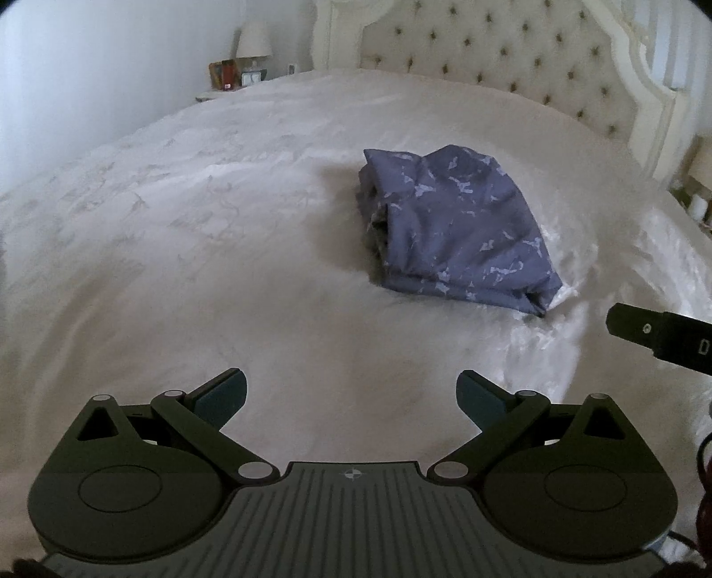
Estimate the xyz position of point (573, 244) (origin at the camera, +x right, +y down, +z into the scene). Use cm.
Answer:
(34.7, -8.3, 43.5)

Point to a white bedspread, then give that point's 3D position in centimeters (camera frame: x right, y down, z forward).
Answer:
[200, 249], at (-17.7, -5.6, 35.5)

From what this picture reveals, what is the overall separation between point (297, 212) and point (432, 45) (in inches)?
51.06

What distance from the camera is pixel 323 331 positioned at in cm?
28.7

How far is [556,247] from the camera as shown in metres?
0.429

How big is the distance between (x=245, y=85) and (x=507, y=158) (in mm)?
1424

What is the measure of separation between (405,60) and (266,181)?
1.222m

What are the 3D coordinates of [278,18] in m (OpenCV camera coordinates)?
(-0.417, -1.555, 1.315)

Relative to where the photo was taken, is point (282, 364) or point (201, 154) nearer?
point (282, 364)

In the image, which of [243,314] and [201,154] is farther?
[201,154]

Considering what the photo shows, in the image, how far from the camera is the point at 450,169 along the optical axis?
1.492ft

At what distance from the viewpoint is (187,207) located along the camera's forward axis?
41.8cm

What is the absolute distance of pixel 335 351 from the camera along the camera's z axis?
27.3 cm

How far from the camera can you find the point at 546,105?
107.0 centimetres

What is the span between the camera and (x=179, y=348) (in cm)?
25.6

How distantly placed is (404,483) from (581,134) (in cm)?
134.2

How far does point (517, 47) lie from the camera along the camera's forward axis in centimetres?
96.9

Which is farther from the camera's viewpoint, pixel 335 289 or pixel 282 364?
pixel 335 289
